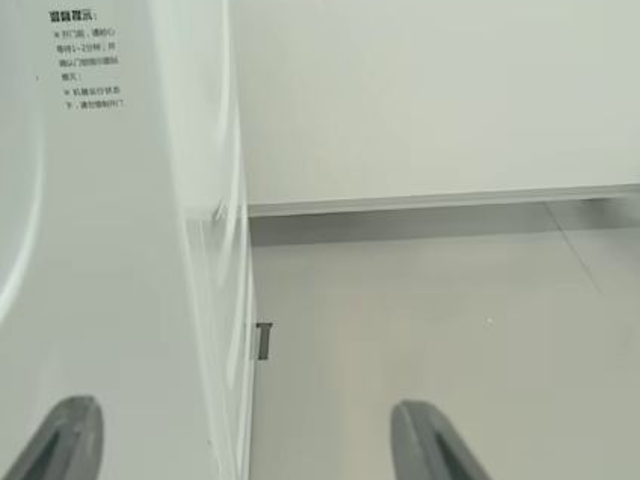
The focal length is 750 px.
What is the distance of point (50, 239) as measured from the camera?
37.2 centimetres

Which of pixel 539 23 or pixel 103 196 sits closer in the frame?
pixel 103 196

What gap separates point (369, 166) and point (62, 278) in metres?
0.680

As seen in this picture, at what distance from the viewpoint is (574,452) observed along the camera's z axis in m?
0.713

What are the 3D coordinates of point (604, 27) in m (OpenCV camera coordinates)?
(0.328, -0.244, 0.971)

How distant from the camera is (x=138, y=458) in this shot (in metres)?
0.448

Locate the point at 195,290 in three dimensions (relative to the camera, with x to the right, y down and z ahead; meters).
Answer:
(-0.067, 0.027, 0.399)

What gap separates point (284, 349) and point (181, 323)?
18.65 inches

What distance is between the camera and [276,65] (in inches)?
37.65

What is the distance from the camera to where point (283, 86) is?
3.180ft

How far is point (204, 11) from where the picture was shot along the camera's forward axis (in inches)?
19.77

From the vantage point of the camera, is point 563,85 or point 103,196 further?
point 563,85

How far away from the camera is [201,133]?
0.456m

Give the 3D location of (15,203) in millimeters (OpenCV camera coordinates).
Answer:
(-158, -20, 377)

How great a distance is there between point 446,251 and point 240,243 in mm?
446

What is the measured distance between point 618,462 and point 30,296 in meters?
0.555

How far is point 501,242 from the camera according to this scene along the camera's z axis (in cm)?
108.7

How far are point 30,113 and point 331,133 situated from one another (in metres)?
0.673

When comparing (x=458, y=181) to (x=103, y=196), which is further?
(x=458, y=181)

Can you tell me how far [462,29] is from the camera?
0.959 metres

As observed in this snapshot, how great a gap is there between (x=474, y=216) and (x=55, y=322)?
0.854m
